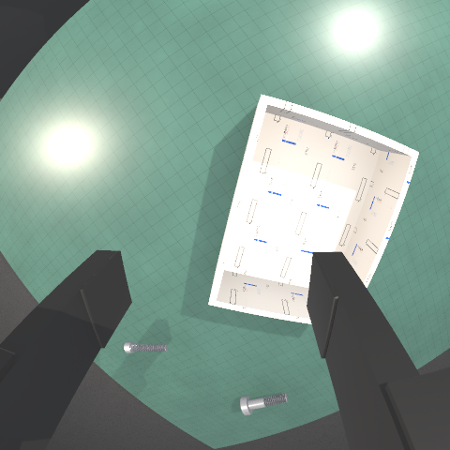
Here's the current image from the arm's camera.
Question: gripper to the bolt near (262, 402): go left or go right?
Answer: The bolt near (262, 402)? right.

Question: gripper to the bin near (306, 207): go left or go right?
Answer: The bin near (306, 207)? right.

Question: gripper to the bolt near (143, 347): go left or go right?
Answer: The bolt near (143, 347)? left.

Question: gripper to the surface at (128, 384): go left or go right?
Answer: The surface at (128, 384)? left.

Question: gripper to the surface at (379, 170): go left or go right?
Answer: The surface at (379, 170)? right.

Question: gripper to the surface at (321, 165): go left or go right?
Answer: The surface at (321, 165)? right.

